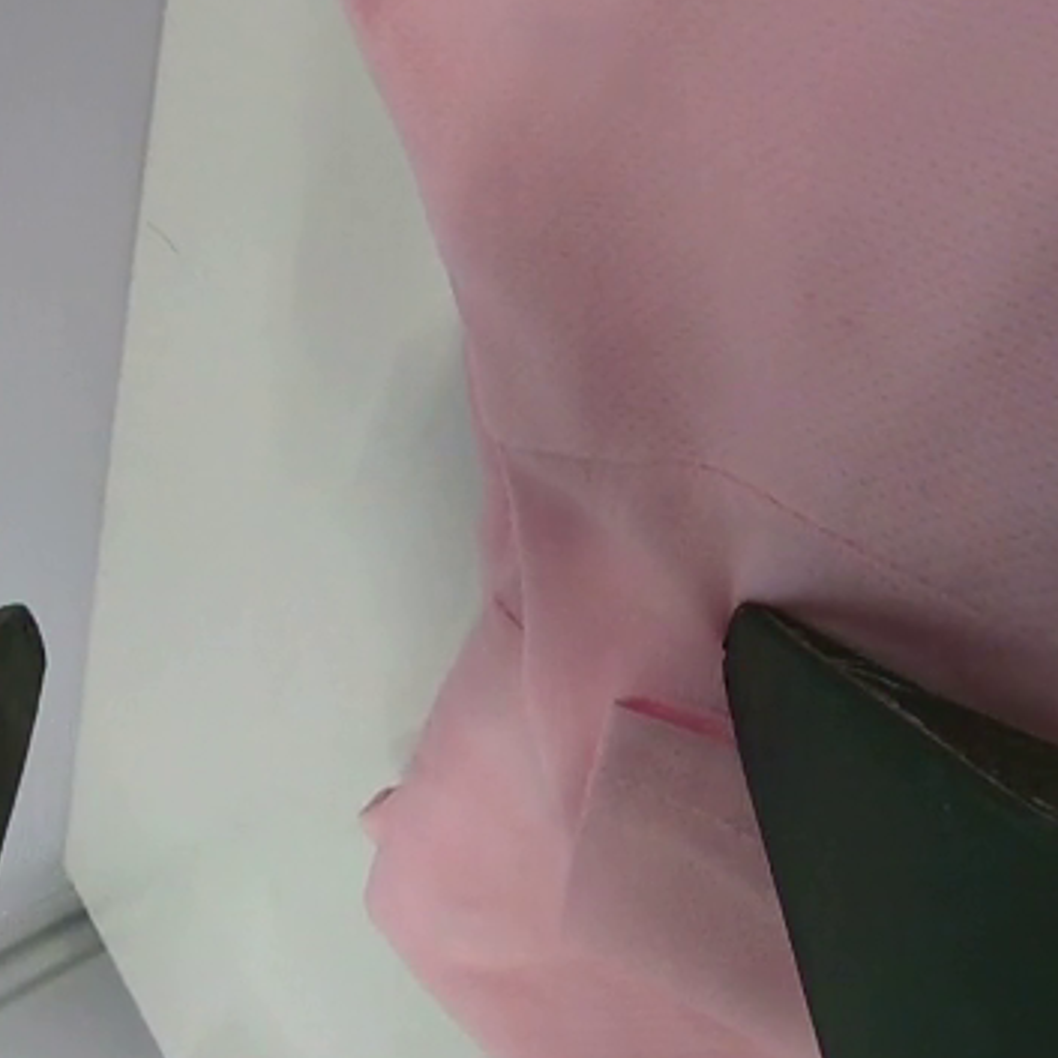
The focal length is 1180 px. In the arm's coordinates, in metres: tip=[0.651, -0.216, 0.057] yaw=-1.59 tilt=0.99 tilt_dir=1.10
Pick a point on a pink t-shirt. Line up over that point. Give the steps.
Pink t-shirt: pixel (870, 118)
Spot straight below the gripper: (543, 564)
Offset right in the image ≈ 0.033 m
Offset up in the image ≈ 0.065 m
Image right, in the arm's axes = (cos(yaw), sin(yaw)) = (cos(-1.59), sin(-1.59)) = (-0.019, -1.000)
Image up, in the arm's axes = (-sin(yaw), cos(yaw)) = (1.000, -0.019)
Move = offset right × image right + offset up × image up = 0.033 × (-0.019, -1.000) + 0.065 × (1.000, -0.019) = (0.064, -0.034) m
Target = tip + move = (0.651, -0.216) + (0.064, -0.034) = (0.715, -0.250) m
Length of the move = √(0.064² + (-0.034)²) = 0.072 m
Already lined up (within 0.02 m)? 0.072 ≥ 0.02, so no
